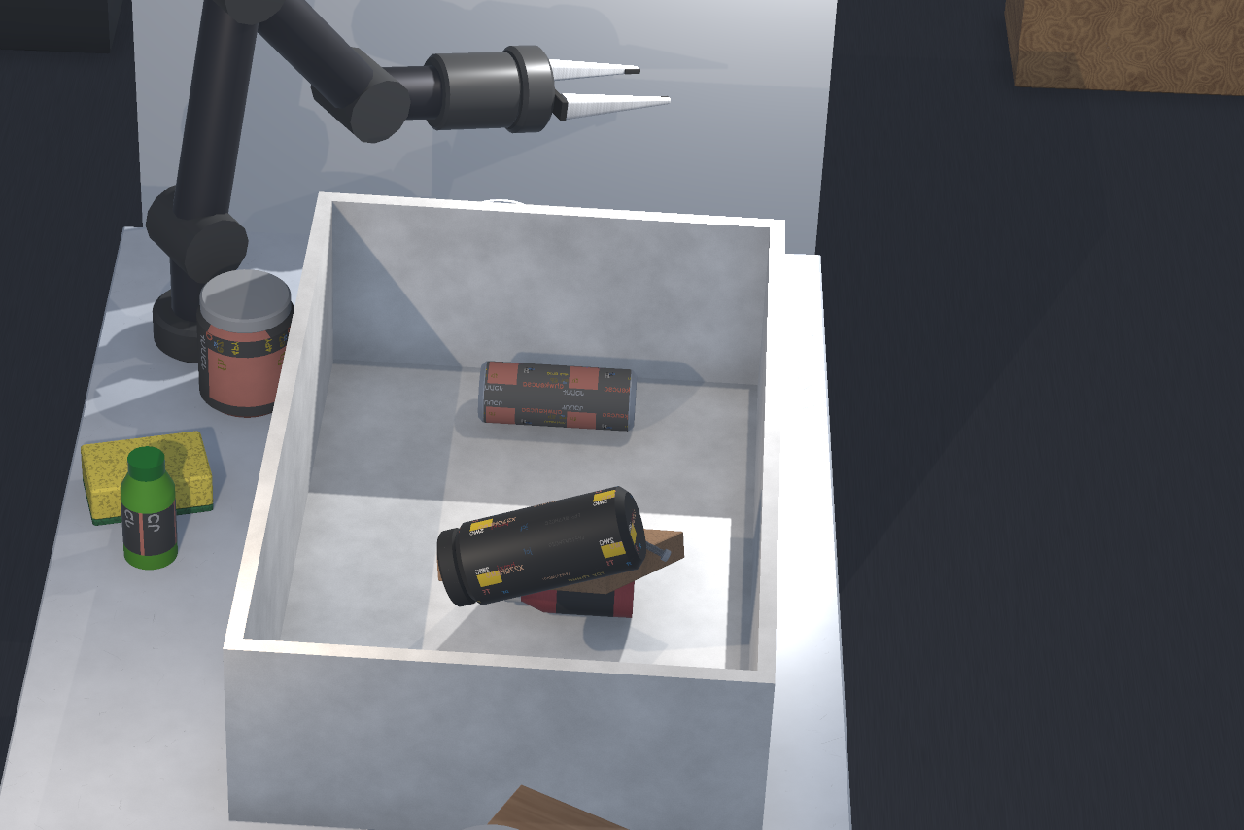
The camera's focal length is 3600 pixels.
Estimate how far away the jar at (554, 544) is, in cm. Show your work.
Real size: about 15.7 cm
Edges: (440, 571), (642, 524)
Size in pixels = sqrt((642 - 440)^2 + (571 - 524)^2) = 207 px
Distance from the camera = focal length * real size / size in pixels = 3600 * 15.7 / 207 = 273.0 cm
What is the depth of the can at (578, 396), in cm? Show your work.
Real size: about 13.4 cm
Edges: (478, 391), (634, 400)
Size in pixels = sqrt((634 - 478)^2 + (400 - 391)^2) = 156 px
Distance from the camera = focal length * real size / size in pixels = 3600 * 13.4 / 156 = 309.2 cm
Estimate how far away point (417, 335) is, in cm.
315.5
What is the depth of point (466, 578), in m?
2.73
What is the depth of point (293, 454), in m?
2.89
